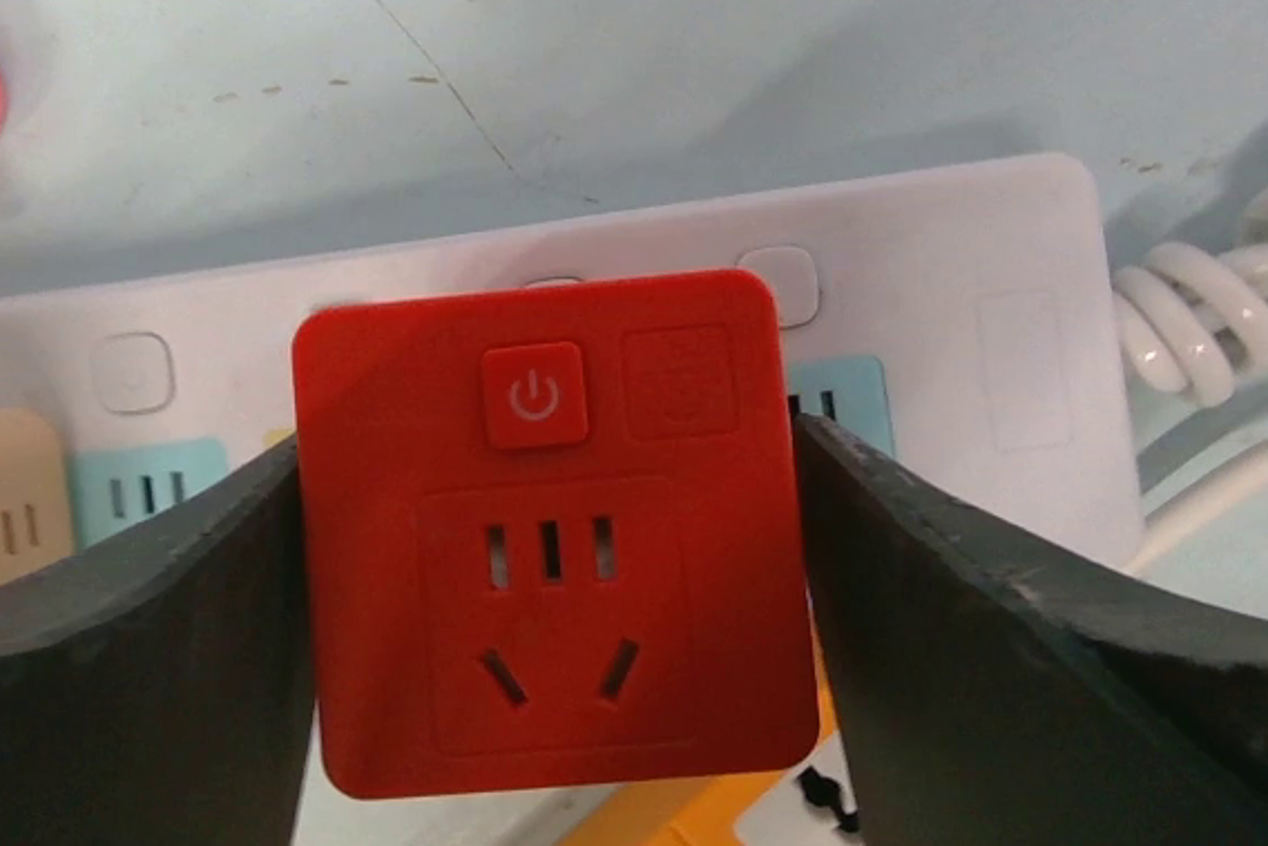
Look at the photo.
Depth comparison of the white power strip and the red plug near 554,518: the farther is the white power strip.
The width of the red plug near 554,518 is 0.058 m.
